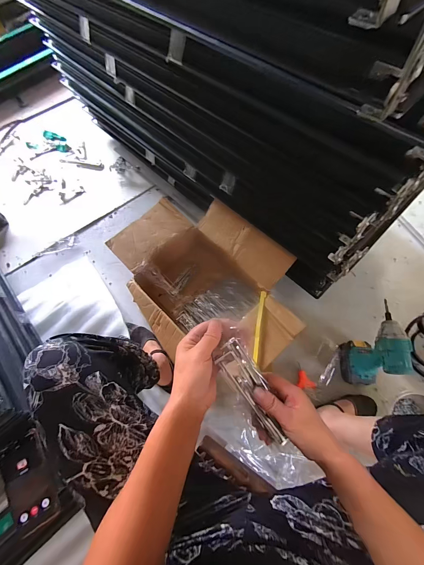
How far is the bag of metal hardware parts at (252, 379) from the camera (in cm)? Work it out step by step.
Endpoints: (222, 344), (285, 443)
Real span: about 16.8 cm
Span in the image = sqrt((285 - 222)^2 + (443 - 344)^2) = 117 px
Focal length: about 260 px
Depth = focal length * real span / span in the image = 260 * 16.8 / 117 = 37.3 cm
